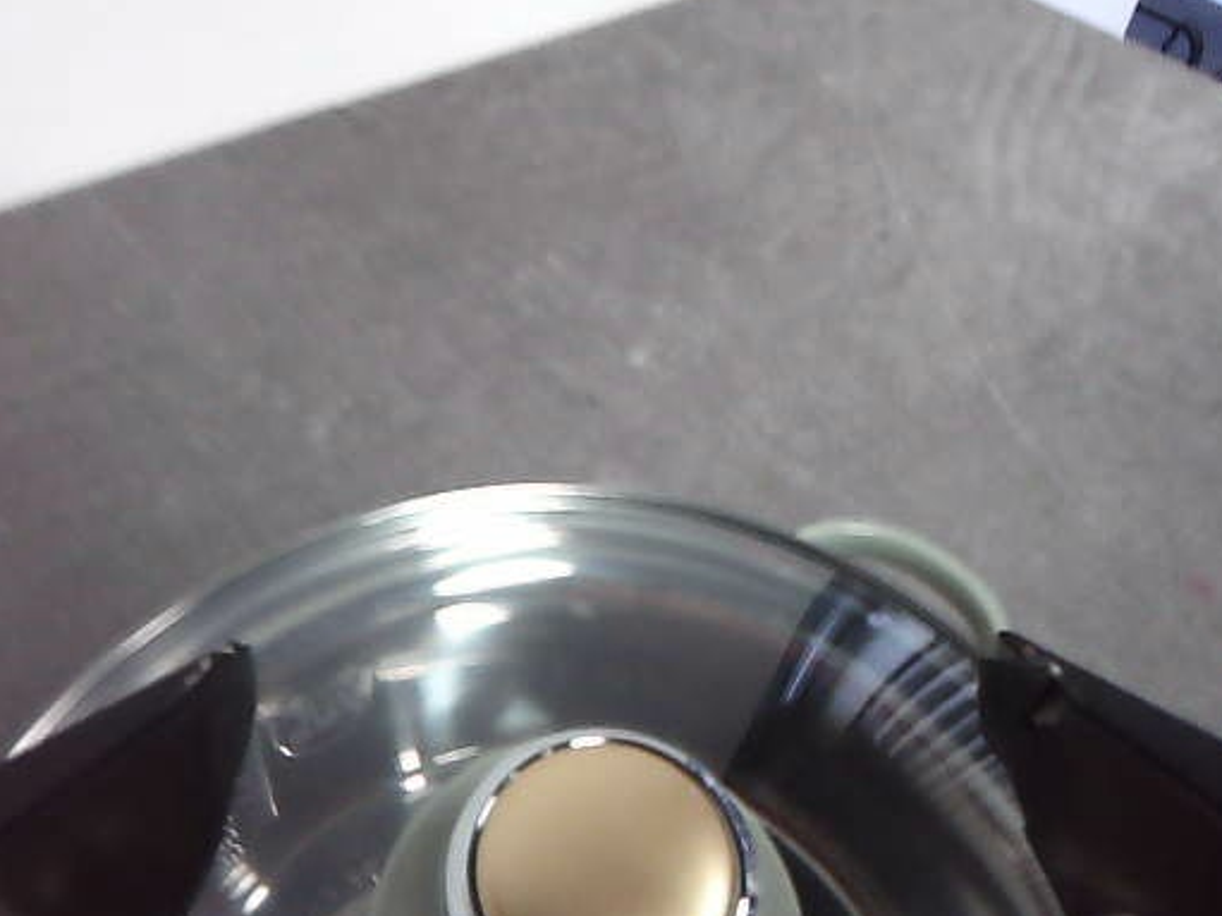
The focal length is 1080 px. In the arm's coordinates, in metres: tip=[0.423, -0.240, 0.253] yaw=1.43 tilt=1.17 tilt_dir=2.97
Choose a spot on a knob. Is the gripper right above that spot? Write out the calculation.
Knob: at (611, 878)
Where the gripper would land: (601, 850)
Offset right in the picture ≈ 0.002 m
Offset up in the picture ≈ -0.004 m
Picture right, in the arm's axes = (cos(yaw), sin(yaw)) = (cos(1.43), sin(1.43)) = (0.140, 0.990)
Picture up, in the arm's axes = (-sin(yaw), cos(yaw)) = (-0.990, 0.140)
Move = offset right · picture right + offset up · picture up = 0.002 · (0.140, 0.990) + (-0.004) · (-0.990, 0.140) = (0.004, 0.001) m
Target = tip + move = (0.423, -0.240) + (0.004, 0.001) = (0.427, -0.239) m
Distance to move = √(0.004² + 0.001²) = 0.004 m
Lined up (within 0.02 m)? 0.004 < 0.02, so yes
